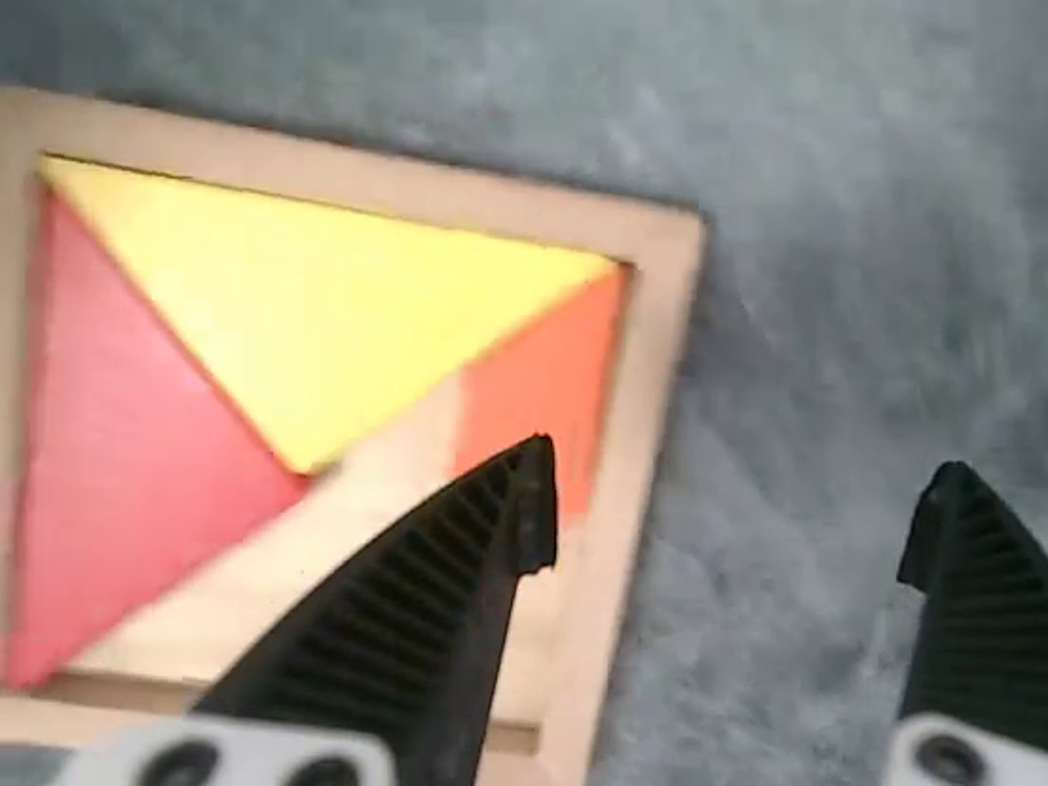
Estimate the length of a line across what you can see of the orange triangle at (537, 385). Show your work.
Physical span ≈ 2.7 cm
Edges: (464, 373), (604, 396)
Apparent span = sqrt((604 - 464)^2 + (396 - 373)^2) = 142 px
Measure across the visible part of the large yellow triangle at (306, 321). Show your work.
Physical span ≈ 4.9 cm
Edges: (282, 458), (327, 208)
Apparent span = sqrt((327 - 282)^2 + (458 - 208)^2) = 254 px
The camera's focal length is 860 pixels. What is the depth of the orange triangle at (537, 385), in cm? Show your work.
Distance = focal length * physical span / apparent span = 860 * 2.7 / 142 = 16.4 cm
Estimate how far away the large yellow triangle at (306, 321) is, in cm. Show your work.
Distance = focal length * physical span / apparent span = 860 * 4.9 / 254 = 16.6 cm
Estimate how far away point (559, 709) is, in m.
0.175
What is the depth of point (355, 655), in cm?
8.6
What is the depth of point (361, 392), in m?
0.162
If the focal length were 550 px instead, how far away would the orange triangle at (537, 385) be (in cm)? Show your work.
Distance = focal length * physical span / apparent span = 550 * 2.7 / 142 = 10.5 cm
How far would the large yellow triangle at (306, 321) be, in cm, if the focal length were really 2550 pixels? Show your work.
Distance = focal length * physical span / apparent span = 2550 * 4.9 / 254 = 49.2 cm
